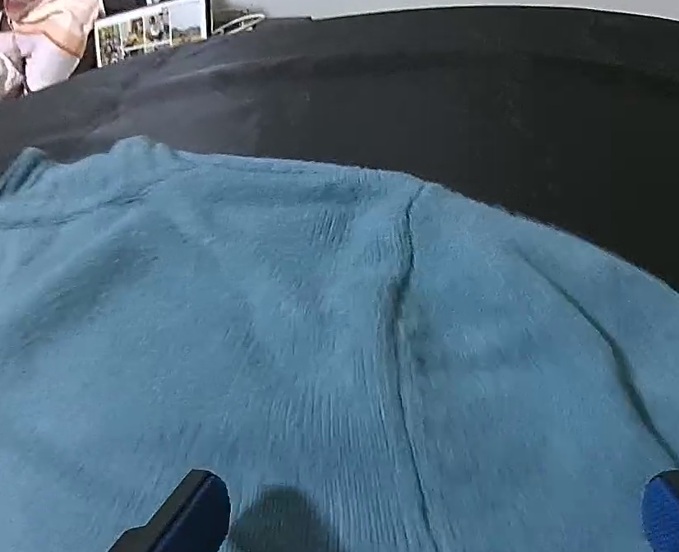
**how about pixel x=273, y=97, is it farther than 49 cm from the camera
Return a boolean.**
false

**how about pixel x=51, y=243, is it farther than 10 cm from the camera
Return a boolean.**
true

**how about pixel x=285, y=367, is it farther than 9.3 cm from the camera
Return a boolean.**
true

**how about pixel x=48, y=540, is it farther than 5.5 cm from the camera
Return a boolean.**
true

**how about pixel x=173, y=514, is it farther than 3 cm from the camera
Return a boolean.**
true

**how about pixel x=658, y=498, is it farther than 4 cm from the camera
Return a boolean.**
true

